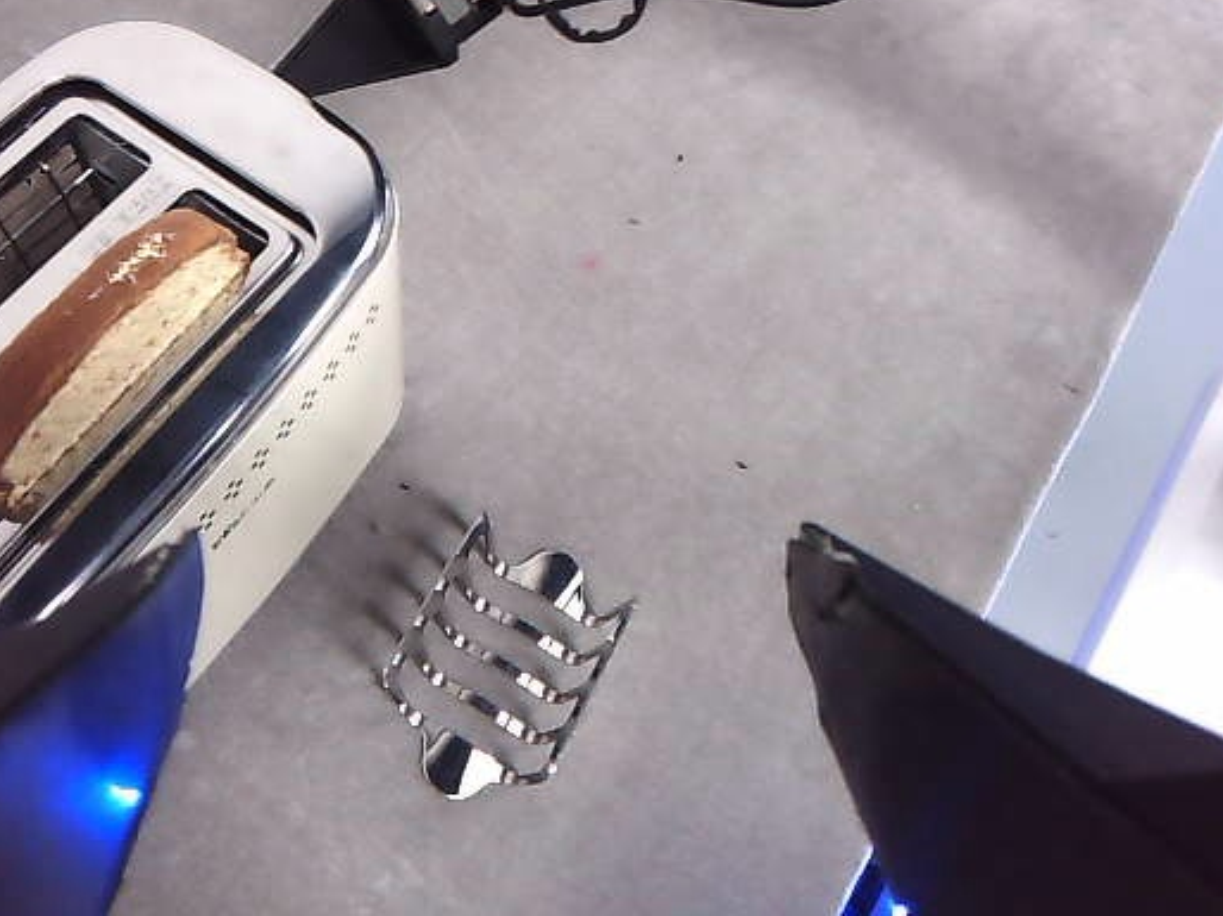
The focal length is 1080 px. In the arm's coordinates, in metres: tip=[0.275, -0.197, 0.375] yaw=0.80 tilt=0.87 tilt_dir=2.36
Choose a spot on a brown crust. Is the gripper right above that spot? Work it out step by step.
Brown crust: at (34, 367)
Where the gripper would land: (488, 846)
Gap right in the picture ≈ -0.124 m
Gap up in the picture ≈ 0.099 m
Picture right, in the arm's axes = (cos(yaw), sin(yaw)) = (cos(0.80), sin(0.80)) = (0.697, 0.717)
Picture up, in the arm's axes = (-sin(yaw), cos(yaw)) = (-0.717, 0.697)
Move = gap right × picture right + gap up × picture up = -0.124 × (0.697, 0.717) + 0.099 × (-0.717, 0.697) = (-0.157, -0.020) m
Target = tip + move = (0.275, -0.197) + (-0.157, -0.020) = (0.118, -0.217) m
Length of the move = √((-0.157)² + (-0.020)²) = 0.158 m
Lined up (within 0.02 m)? 0.158 ≥ 0.02, so no
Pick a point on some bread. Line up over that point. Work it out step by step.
Bread: at (91, 355)
Where the gripper would land: (488, 846)
Gap right in the picture ≈ -0.111 m
Gap up in the picture ≈ 0.106 m
Picture right, in the arm's axes = (cos(yaw), sin(yaw)) = (cos(0.80), sin(0.80)) = (0.697, 0.717)
Picture up, in the arm's axes = (-sin(yaw), cos(yaw)) = (-0.717, 0.697)
Move = gap right × picture right + gap up × picture up = -0.111 × (0.697, 0.717) + 0.106 × (-0.717, 0.697) = (-0.153, -0.006) m
Target = tip + move = (0.275, -0.197) + (-0.153, -0.006) = (0.122, -0.203) m
Length of the move = √((-0.153)² + (-0.006)²) = 0.153 m
Lined up before the move (within 0.02 m)? 0.153 ≥ 0.02, so no
